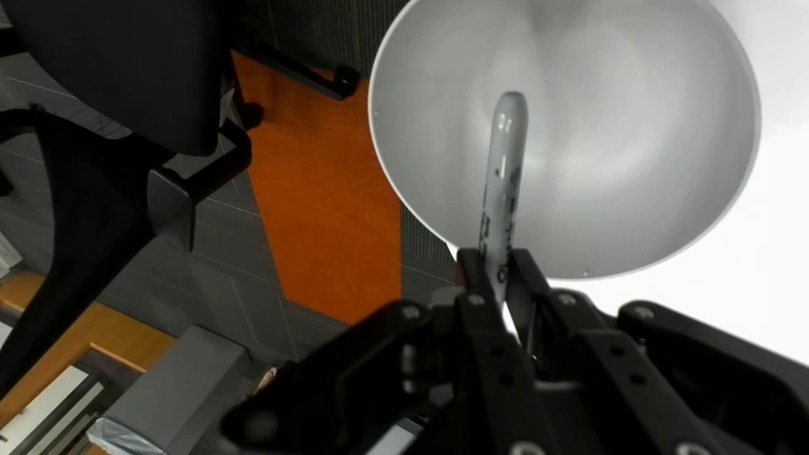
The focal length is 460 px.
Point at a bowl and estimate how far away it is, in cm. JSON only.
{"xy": [631, 203], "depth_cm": 25.3}
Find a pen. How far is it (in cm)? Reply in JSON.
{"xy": [505, 158], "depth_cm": 15.3}
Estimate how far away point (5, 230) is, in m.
2.884
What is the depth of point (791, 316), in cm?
29.9
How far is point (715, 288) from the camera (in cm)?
30.9
